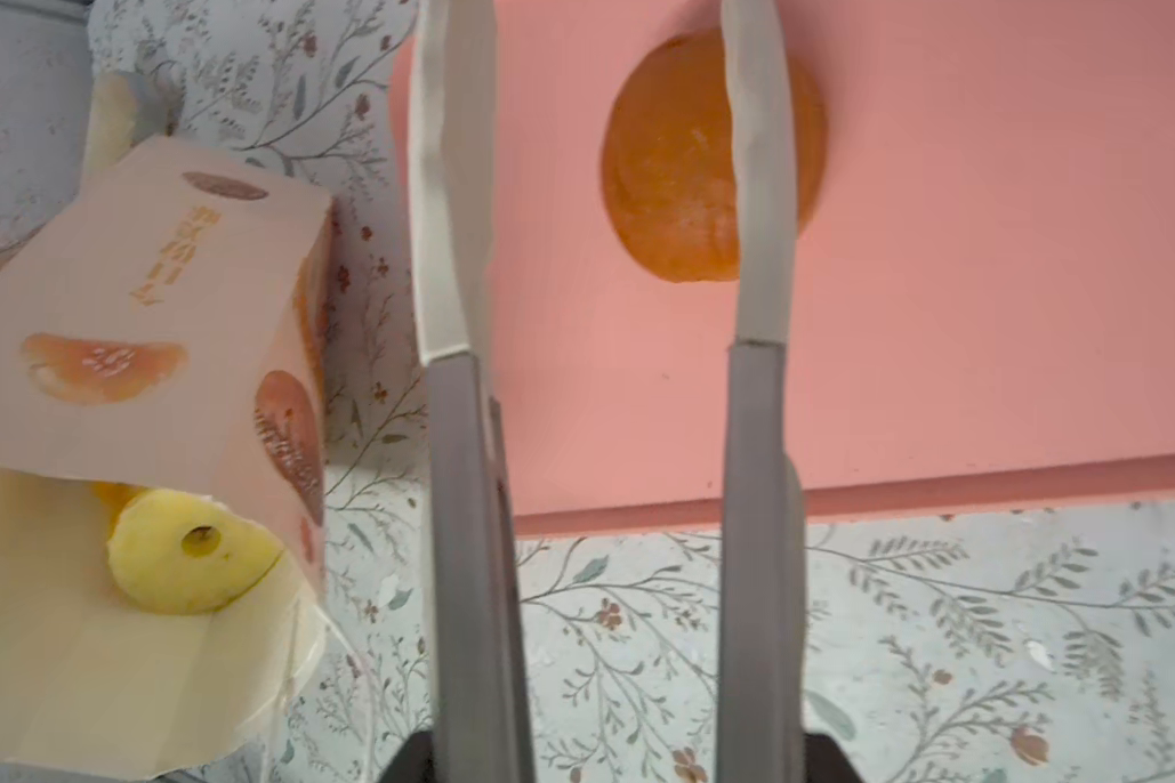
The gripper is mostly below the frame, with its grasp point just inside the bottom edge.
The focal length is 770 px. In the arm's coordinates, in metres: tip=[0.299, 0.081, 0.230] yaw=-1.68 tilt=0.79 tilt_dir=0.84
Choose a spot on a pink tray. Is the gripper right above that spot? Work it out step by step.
Pink tray: at (1068, 327)
Spot straight below the gripper: (616, 776)
Gap right in the picture ≈ 0.015 m
Gap up in the picture ≈ 0.047 m
Picture right, in the arm's axes = (cos(yaw), sin(yaw)) = (cos(-1.68), sin(-1.68)) = (-0.109, -0.994)
Picture up, in the arm's axes = (-sin(yaw), cos(yaw)) = (0.994, -0.109)
Move = gap right × picture right + gap up × picture up = 0.015 × (-0.109, -0.994) + 0.047 × (0.994, -0.109) = (0.045, -0.020) m
Target = tip + move = (0.299, 0.081) + (0.045, -0.020) = (0.344, 0.061) m
Distance to move = √(0.045² + (-0.020)²) = 0.049 m
Lined up (within 0.02 m)? 0.049 ≥ 0.02, so no
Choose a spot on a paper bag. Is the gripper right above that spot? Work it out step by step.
Paper bag: at (117, 355)
Spot straight below the gripper: (616, 776)
Gap right in the picture ≈ -0.314 m
Gap up in the picture ≈ 0.036 m
Picture right, in the arm's axes = (cos(yaw), sin(yaw)) = (cos(-1.68), sin(-1.68)) = (-0.109, -0.994)
Picture up, in the arm's axes = (-sin(yaw), cos(yaw)) = (0.994, -0.109)
Move = gap right × picture right + gap up × picture up = -0.314 × (-0.109, -0.994) + 0.036 × (0.994, -0.109) = (0.070, 0.308) m
Target = tip + move = (0.299, 0.081) + (0.070, 0.308) = (0.369, 0.389) m
Distance to move = √(0.070² + 0.308²) = 0.316 m
Lined up (within 0.02 m)? 0.316 ≥ 0.02, so no
